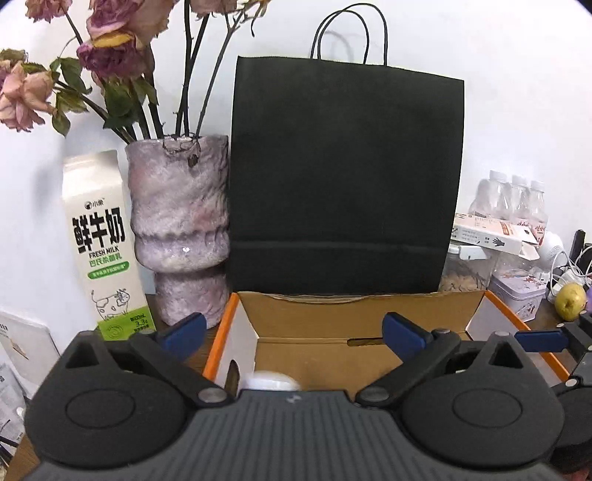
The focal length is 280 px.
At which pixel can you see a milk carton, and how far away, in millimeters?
(99,244), 236 millimeters

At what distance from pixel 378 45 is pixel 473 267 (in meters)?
0.341

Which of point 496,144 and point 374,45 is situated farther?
point 496,144

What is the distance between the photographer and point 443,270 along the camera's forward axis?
0.329 metres

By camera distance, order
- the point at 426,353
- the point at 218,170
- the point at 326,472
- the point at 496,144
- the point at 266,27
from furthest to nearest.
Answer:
1. the point at 496,144
2. the point at 266,27
3. the point at 218,170
4. the point at 426,353
5. the point at 326,472

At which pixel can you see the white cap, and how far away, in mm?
(269, 381), 241 mm

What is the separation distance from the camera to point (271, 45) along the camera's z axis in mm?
304

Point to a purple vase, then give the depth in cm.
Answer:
(181, 225), 26.5 cm

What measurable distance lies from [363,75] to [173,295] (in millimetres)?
325

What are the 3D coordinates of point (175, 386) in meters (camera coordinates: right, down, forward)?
(-0.032, 0.037, 0.062)

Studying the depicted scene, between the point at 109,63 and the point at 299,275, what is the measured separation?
0.922 feet

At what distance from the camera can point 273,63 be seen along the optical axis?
23.0cm

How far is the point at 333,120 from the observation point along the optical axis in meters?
0.249

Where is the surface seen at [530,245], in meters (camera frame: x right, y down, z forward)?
(0.302, -0.002, 0.257)

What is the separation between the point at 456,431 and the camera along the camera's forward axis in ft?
0.133

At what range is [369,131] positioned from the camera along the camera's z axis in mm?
251

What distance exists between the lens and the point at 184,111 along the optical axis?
8.93 inches

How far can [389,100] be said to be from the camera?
238 millimetres

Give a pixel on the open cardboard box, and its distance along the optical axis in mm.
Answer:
(333, 307), 300 mm

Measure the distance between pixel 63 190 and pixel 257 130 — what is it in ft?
0.697

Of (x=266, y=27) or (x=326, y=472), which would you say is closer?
(x=326, y=472)

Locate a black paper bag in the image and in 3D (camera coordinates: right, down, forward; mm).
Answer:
(343, 177), at (49, -69, 268)
